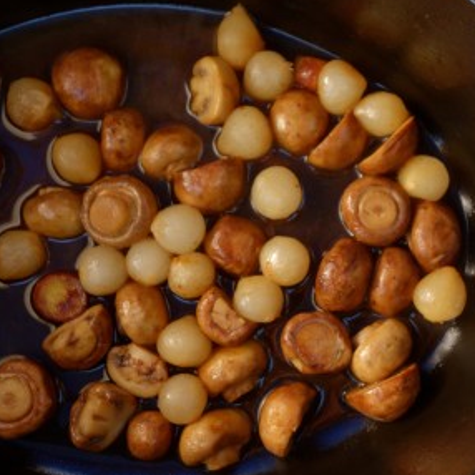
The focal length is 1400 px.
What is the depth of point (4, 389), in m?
0.521
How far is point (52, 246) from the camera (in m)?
0.536
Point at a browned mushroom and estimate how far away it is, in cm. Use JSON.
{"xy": [17, 399], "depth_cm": 52.1}
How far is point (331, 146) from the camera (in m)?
0.531
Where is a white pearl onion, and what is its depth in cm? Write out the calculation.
Position in the image: (238, 37)
Opposite edges: (238, 5), (238, 68)
Size in the image = 68 - 5 = 63 px
Real size ≈ 2.4 cm
Distance from the camera = focal length × real size / size in the image = 1400 × 2.4 / 63 = 53.3 cm
